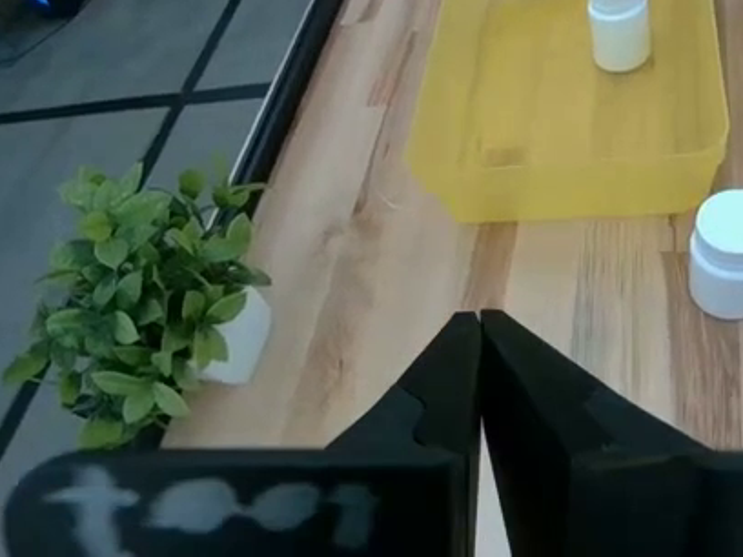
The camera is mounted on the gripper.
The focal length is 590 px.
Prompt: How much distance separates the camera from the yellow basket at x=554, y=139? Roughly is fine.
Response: 42 cm

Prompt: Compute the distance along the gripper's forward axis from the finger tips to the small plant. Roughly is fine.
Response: 20 cm

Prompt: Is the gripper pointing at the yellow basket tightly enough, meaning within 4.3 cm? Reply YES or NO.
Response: NO

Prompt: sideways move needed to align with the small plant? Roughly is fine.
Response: left: 17 cm

